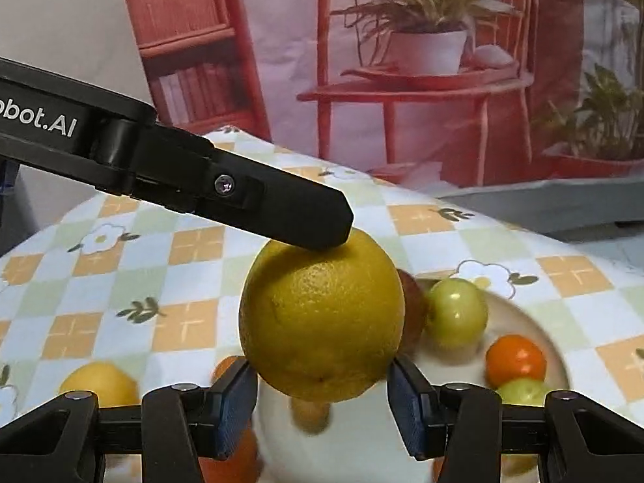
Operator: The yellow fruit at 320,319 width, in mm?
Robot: 46 millimeters
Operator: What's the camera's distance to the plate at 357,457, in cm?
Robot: 27.3 centimeters
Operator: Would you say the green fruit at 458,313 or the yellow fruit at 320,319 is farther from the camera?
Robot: the green fruit
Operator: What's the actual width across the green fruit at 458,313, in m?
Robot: 0.041 meters
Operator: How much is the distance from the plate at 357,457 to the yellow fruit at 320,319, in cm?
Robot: 18.6 centimeters
